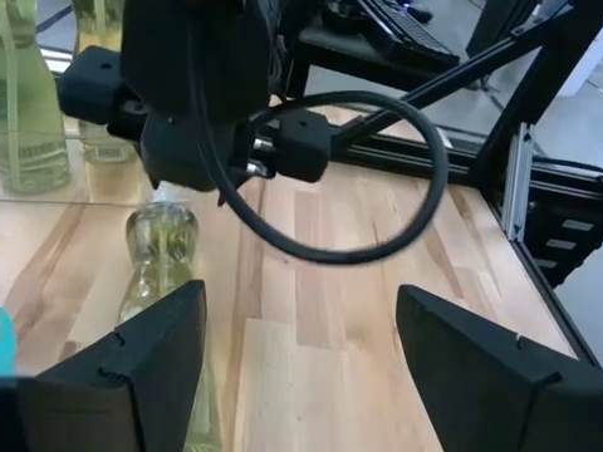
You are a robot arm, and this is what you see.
> To aim straight at the bottle near x=13, y=80, how far up or down in the gripper's own frame should the gripper travel? In centimeters, please. Roughly is fine. Return JSON. Positive means down.
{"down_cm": -6}
> would 14cm of forward travel leave the gripper short of the bottle near x=13, y=80
Return JSON.
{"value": true}
> State whether the bottle near x=13, y=80 appears left or right of the gripper. Return JSON.
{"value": "left"}
